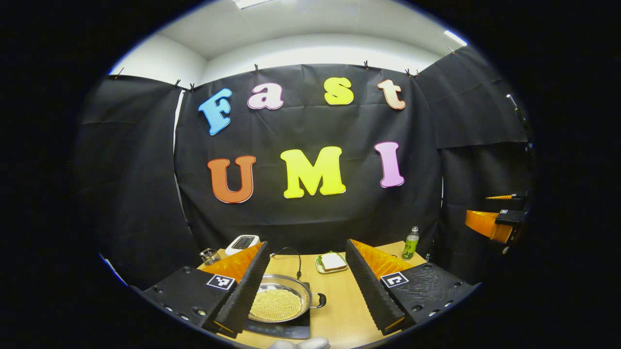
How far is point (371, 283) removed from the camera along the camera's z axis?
7.0cm

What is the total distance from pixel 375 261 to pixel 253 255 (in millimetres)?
101

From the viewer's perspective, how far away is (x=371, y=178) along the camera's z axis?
2.693 ft

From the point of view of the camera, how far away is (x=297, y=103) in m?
0.804

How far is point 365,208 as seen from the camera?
82.4 centimetres

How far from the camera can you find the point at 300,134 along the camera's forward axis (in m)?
0.816

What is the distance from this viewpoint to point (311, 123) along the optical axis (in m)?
0.815

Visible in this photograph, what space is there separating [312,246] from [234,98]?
45.41 inches

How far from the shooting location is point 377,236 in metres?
0.833

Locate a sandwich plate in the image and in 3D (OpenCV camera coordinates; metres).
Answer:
[332, 262], at (0.104, 0.442, 0.606)

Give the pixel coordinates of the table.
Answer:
(339, 310)

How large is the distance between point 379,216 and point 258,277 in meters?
0.875

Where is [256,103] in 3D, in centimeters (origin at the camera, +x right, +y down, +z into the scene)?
(-32.1, -50.8, 79.3)

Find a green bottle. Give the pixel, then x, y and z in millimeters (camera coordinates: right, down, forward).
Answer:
[410,244], at (428, 319, 500)

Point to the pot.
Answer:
(279,304)

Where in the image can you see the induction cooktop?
[286, 329]

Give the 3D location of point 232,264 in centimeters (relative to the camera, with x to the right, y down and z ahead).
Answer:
(-6.0, 7.6, 9.1)

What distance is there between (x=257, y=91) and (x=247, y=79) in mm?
164

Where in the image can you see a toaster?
(241, 244)

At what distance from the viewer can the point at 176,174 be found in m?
0.743
